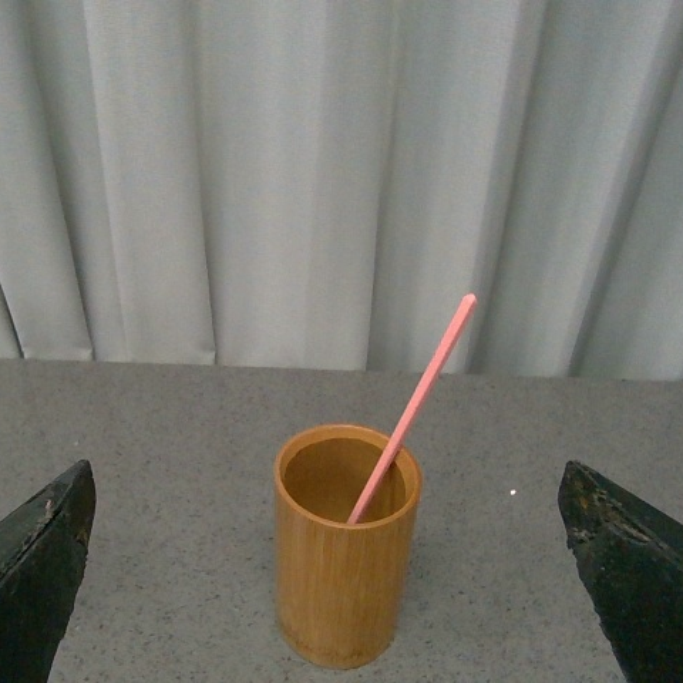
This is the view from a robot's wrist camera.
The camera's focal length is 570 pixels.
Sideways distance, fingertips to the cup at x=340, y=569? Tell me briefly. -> Maybe 1.2 inches to the right.
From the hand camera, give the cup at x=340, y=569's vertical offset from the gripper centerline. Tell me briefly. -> Just 7.1 inches down.
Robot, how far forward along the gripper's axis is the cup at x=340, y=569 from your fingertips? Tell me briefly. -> Around 4.9 inches forward.
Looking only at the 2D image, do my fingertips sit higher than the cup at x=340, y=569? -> Yes.
